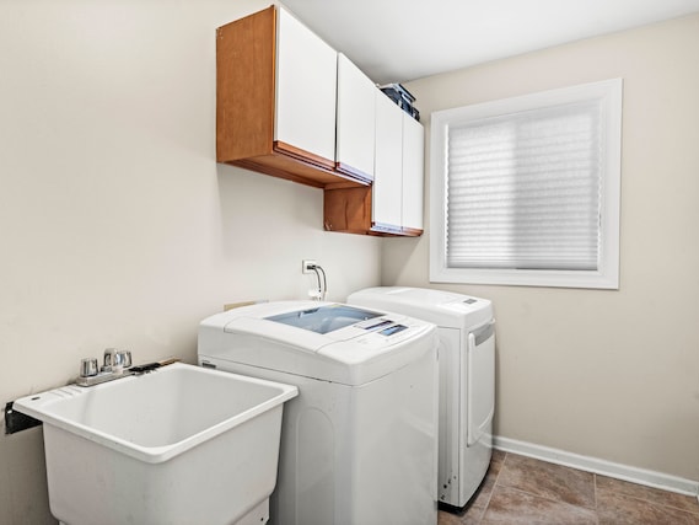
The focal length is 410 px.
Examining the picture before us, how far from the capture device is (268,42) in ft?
4.94

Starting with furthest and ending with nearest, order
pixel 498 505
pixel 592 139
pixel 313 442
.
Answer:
pixel 592 139
pixel 498 505
pixel 313 442

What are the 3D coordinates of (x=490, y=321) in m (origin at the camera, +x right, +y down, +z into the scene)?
(0.81, 0.34, 2.32)

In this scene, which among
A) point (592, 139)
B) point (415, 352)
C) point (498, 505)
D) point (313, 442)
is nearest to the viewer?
point (313, 442)

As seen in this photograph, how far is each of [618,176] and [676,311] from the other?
0.80 meters

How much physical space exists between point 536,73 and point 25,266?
109 inches

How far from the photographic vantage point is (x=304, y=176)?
81.4 inches

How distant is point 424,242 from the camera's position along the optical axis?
115 inches

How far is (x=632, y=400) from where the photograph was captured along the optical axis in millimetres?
2289

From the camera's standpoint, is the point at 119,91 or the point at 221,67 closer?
the point at 119,91

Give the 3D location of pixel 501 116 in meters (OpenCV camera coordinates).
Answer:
(1.00, -0.96, 2.65)

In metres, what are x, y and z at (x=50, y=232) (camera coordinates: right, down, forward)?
(-0.86, -0.09, 1.17)

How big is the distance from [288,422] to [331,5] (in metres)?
1.98

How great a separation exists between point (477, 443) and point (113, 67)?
228 centimetres

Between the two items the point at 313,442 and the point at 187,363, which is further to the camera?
the point at 187,363

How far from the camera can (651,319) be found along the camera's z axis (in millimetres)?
2234

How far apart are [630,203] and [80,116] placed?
2.62 meters

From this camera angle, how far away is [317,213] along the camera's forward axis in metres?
2.35

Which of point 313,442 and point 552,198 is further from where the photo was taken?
point 552,198

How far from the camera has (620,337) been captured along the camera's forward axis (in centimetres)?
231

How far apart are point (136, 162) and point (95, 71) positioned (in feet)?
0.95

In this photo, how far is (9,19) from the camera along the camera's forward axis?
42.6 inches

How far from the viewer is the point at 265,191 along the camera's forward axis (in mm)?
1961
